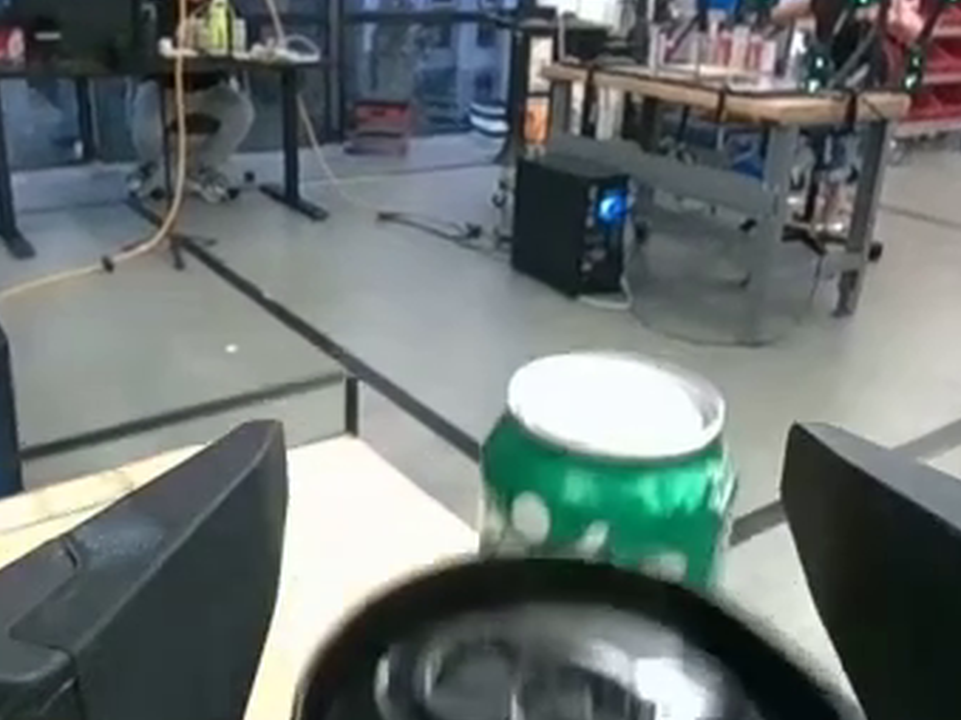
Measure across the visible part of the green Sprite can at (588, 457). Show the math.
True size ≈ 6.0 cm
Edges: (487, 440), (733, 482)
Size in the image = √((733 - 487)² + (482 - 440)²) = 250 px
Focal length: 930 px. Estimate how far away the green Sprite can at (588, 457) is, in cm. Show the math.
Depth = focal length · true size / size in the image = 930 · 6.0 / 250 = 22.3 cm
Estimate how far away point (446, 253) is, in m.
3.94
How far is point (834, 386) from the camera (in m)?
2.83
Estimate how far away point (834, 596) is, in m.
0.10
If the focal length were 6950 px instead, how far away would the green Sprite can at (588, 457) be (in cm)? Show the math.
Depth = focal length · true size / size in the image = 6950 · 6.0 / 250 = 166.8 cm
